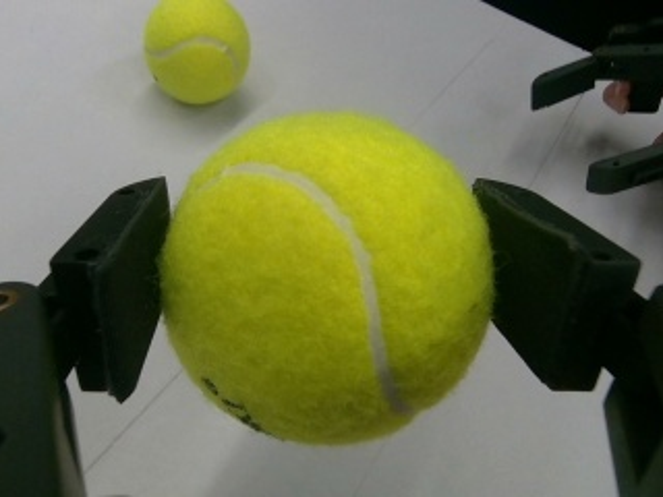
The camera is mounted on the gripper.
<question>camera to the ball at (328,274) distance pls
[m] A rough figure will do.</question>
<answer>Around 0.08 m.</answer>
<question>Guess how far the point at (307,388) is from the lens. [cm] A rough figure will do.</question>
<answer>Its depth is about 8 cm.</answer>
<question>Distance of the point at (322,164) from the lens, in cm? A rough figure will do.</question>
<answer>The depth is 8 cm.</answer>
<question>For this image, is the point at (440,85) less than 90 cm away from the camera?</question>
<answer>Yep</answer>
